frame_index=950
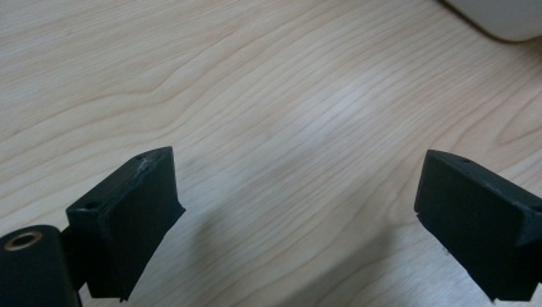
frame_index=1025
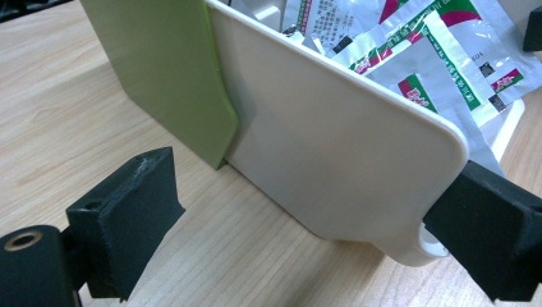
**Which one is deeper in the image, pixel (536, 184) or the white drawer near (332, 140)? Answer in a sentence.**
Pixel (536, 184) lies farther out.

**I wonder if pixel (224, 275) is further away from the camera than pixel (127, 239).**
yes

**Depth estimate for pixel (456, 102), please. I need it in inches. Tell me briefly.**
5.8 inches.

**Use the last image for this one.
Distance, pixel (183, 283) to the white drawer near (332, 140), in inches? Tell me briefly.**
Just about 4.6 inches.

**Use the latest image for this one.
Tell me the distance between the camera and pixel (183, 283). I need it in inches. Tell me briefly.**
5.9 inches.

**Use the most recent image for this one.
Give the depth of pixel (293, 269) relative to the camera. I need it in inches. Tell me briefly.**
Estimated at 6.1 inches.

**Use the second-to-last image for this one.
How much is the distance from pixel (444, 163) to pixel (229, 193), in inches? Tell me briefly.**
Roughly 3.1 inches.

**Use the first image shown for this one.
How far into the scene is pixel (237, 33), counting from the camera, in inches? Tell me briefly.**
Estimated at 6.4 inches.

